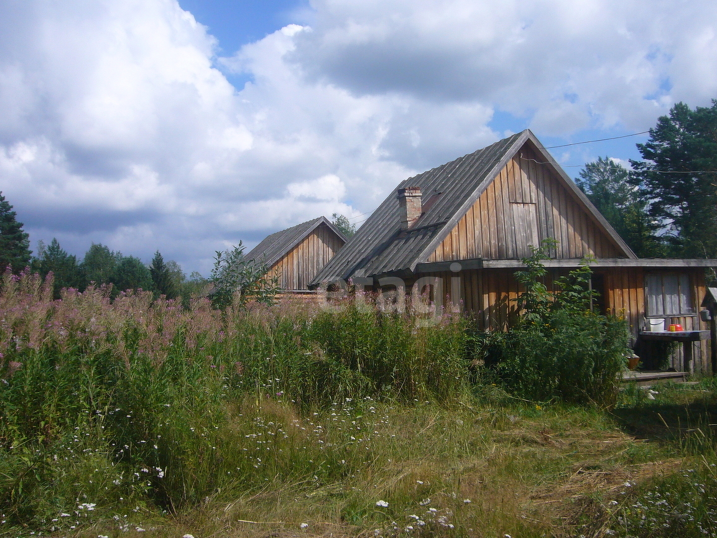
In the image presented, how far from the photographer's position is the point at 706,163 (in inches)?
1235

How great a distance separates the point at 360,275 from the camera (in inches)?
530

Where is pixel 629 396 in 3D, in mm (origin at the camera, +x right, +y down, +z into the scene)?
(4514, 2127, 9208)

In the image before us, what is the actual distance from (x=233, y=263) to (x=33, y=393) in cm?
635

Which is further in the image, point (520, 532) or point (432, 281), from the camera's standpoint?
point (432, 281)

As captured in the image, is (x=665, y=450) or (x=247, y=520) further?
(x=665, y=450)

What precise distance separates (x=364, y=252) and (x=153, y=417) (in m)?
10.9

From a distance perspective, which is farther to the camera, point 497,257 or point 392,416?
point 497,257

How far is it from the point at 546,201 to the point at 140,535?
38.1 ft

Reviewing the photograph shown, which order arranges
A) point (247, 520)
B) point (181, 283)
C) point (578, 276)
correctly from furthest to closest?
point (181, 283) → point (578, 276) → point (247, 520)

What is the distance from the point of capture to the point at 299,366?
6966 millimetres

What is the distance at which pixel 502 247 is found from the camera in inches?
497

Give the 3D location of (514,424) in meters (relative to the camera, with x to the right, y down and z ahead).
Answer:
(2.03, 2.02, 7.23)

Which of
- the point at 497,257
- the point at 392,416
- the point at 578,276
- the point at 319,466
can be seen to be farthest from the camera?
the point at 497,257

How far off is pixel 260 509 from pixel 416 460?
67.3 inches

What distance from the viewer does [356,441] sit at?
225 inches

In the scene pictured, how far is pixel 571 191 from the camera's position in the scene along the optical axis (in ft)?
44.1

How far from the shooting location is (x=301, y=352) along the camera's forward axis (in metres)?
7.06

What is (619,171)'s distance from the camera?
58603 millimetres

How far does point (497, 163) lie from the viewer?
499 inches

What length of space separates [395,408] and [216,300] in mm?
5078

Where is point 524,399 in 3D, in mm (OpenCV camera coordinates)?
(2463, 1937, 8264)

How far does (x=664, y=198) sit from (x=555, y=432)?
107 feet
